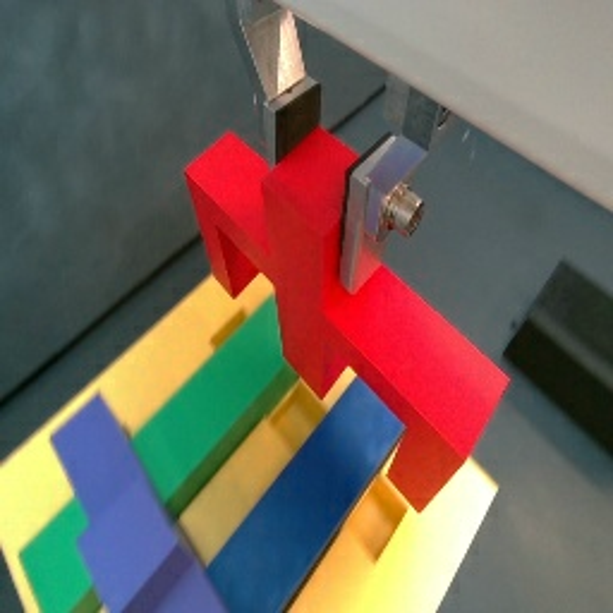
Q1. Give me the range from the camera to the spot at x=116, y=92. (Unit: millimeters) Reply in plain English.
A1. From the look of it, the spot at x=116, y=92 is 338 millimeters from the camera.

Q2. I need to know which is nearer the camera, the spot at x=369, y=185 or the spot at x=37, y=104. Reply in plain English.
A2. When the spot at x=369, y=185 and the spot at x=37, y=104 are compared by distance to the camera, the closer is the spot at x=369, y=185.

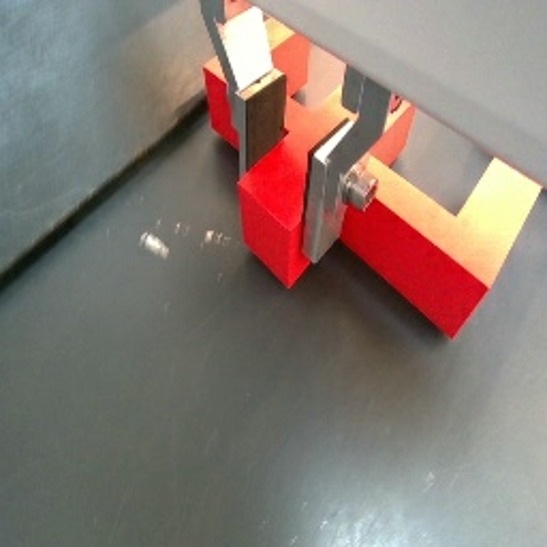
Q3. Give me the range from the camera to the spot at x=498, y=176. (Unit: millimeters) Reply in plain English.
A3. From the look of it, the spot at x=498, y=176 is 144 millimeters from the camera.

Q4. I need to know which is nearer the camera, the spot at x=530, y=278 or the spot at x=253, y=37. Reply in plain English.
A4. When the spot at x=530, y=278 and the spot at x=253, y=37 are compared by distance to the camera, the closer is the spot at x=253, y=37.

